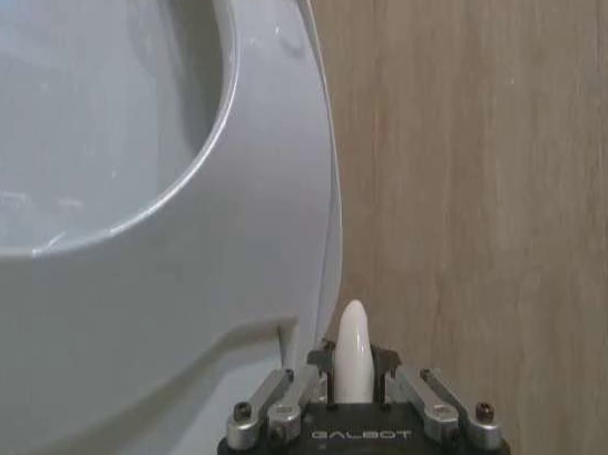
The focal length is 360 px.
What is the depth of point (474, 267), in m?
0.48
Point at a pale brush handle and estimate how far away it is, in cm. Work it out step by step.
Position in the image: (351, 349)
Endpoints: (334, 351), (371, 351)
Size in the image = 371 - 334 = 37 px
Real size ≈ 1.9 cm
Distance from the camera = focal length × real size / size in the image = 360 × 1.9 / 37 = 18.5 cm
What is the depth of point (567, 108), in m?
0.43
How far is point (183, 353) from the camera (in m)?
0.19
